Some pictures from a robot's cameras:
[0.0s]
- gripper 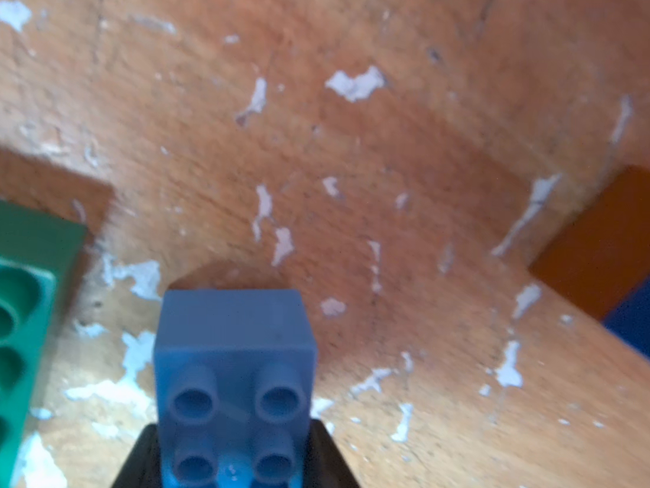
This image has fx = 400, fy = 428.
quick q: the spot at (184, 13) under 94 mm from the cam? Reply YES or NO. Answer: YES
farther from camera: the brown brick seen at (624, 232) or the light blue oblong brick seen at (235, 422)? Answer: the brown brick
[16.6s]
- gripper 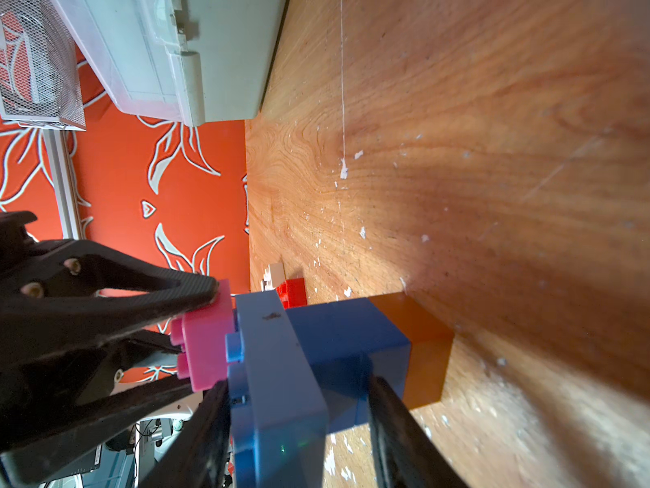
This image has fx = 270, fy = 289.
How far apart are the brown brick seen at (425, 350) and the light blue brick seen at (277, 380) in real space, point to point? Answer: approximately 57 mm
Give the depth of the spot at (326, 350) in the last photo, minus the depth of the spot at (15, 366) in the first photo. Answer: 30 mm
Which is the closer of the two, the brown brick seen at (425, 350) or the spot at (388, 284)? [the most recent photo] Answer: the brown brick seen at (425, 350)
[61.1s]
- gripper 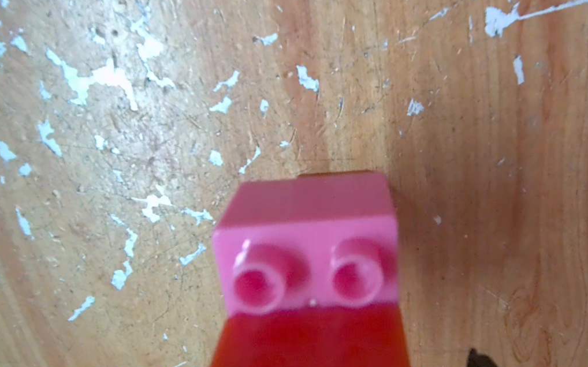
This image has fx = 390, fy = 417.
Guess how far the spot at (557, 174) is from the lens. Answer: approximately 151 mm
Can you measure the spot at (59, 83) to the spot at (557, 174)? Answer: approximately 206 mm
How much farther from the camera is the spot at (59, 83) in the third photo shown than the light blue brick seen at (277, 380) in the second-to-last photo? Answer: 90 mm
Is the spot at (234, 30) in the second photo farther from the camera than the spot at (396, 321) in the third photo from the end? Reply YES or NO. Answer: YES
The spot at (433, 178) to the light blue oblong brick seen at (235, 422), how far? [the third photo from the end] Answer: approximately 65 mm
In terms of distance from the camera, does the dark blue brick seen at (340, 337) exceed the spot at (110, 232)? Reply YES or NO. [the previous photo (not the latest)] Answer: NO
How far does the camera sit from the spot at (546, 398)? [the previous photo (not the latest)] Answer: approximately 81 mm
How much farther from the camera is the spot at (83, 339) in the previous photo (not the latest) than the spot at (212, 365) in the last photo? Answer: 41 mm
